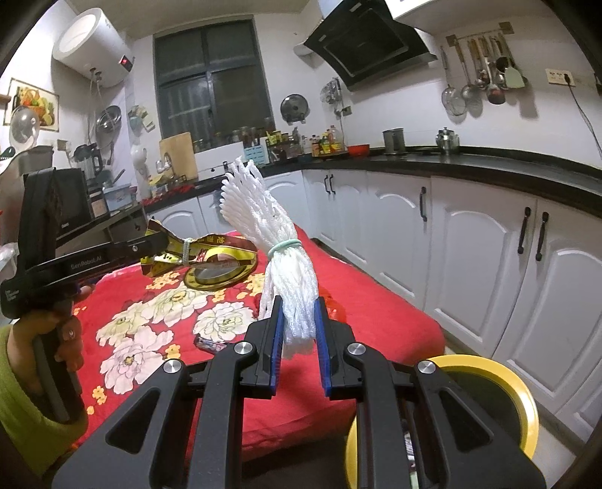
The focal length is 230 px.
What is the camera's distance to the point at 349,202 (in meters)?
1.24

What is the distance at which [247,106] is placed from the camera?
1.98m

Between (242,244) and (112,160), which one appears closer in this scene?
(242,244)

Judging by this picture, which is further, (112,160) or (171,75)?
(171,75)

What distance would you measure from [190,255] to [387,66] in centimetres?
157.3

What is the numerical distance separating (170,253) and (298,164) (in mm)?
1654

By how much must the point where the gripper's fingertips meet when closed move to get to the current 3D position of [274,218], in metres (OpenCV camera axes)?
(-0.018, -0.056, 0.026)

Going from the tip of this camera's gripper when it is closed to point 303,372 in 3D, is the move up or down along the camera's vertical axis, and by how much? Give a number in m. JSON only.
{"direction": "down", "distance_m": 0.118}

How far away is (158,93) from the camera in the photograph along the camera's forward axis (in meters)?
1.62

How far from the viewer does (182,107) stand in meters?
1.84

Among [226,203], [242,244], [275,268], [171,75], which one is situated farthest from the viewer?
[171,75]

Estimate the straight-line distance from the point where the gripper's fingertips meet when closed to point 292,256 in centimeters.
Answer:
3.3

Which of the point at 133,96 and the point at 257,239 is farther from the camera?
the point at 133,96

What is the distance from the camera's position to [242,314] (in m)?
0.39

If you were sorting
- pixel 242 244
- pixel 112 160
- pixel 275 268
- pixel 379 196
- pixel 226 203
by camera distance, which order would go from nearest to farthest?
pixel 275 268
pixel 226 203
pixel 242 244
pixel 379 196
pixel 112 160

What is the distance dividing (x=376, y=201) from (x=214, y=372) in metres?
1.04

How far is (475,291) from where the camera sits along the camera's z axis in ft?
1.92

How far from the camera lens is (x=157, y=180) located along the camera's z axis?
169.9cm

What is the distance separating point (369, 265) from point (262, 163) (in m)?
1.43

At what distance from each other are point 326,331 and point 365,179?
1060mm

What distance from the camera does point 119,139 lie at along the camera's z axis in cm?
134.8

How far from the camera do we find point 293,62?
188.1 cm

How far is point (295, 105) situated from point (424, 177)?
183.0 cm

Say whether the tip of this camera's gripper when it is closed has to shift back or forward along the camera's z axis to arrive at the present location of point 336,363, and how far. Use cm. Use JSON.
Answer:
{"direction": "back", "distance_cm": 5.6}

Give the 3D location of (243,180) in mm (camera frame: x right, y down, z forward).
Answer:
(-41, -48, 159)

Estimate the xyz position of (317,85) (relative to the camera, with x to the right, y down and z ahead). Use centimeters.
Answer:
(19.5, -171.0, 201.3)

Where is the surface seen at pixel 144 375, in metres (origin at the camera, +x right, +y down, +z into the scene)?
(-0.236, 0.196, 0.252)
